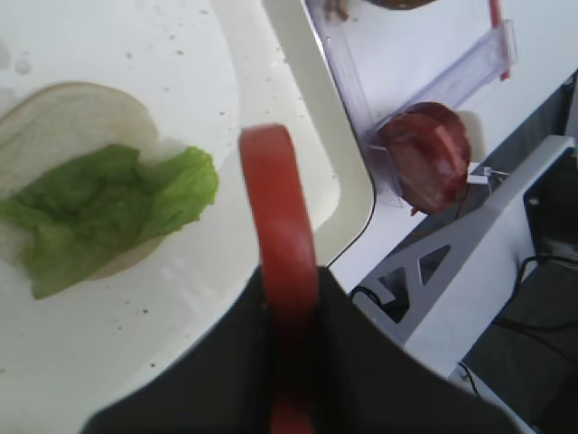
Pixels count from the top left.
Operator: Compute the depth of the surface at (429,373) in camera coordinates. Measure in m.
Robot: 0.07
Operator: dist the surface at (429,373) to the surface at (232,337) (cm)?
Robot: 3
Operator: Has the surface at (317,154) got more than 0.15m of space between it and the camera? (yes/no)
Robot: yes
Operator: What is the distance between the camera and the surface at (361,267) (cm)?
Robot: 34
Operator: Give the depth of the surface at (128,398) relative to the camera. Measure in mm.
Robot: 62
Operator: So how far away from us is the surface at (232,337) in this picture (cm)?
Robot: 8
